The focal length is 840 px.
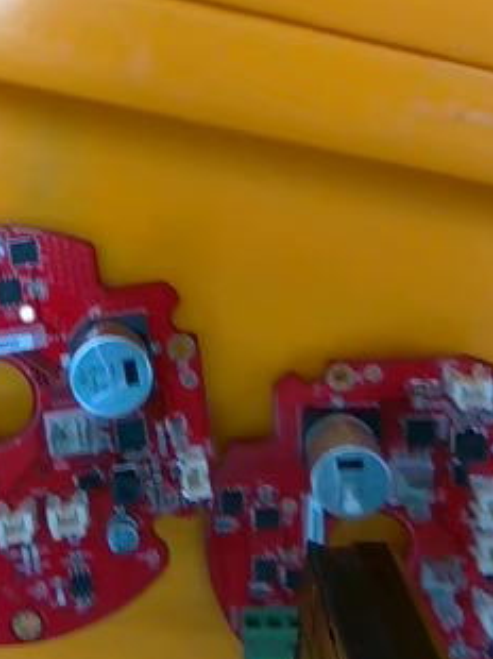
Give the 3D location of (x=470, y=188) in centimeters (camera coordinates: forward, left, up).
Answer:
(18.8, -4.9, 3.1)

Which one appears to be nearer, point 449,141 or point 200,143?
point 449,141

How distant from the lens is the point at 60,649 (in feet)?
0.705

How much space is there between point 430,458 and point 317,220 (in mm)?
59

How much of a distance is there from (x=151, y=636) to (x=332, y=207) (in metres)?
0.114

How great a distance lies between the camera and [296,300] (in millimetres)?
191

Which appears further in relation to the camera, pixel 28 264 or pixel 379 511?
pixel 379 511

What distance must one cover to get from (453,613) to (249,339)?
80 millimetres

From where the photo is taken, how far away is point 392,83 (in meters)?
0.112

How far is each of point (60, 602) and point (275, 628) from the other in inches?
2.01

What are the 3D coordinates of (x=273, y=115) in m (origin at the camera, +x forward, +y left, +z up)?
(0.111, -0.004, 0.029)

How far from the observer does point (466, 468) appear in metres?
0.201

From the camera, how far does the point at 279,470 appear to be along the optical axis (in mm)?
202

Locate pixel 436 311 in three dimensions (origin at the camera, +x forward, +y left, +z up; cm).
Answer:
(19.8, -4.2, 0.5)

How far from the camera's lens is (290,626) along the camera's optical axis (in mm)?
212

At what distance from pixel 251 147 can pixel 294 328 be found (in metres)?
0.042

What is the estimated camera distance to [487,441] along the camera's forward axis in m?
0.200

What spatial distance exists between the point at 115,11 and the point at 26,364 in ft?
0.315

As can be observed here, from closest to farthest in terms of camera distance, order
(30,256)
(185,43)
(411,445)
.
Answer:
(185,43) < (30,256) < (411,445)

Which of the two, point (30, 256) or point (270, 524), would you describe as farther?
point (270, 524)

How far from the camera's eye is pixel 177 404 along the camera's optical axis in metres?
0.187

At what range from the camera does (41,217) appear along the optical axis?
17.3cm

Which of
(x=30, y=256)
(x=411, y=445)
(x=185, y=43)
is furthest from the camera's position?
(x=411, y=445)
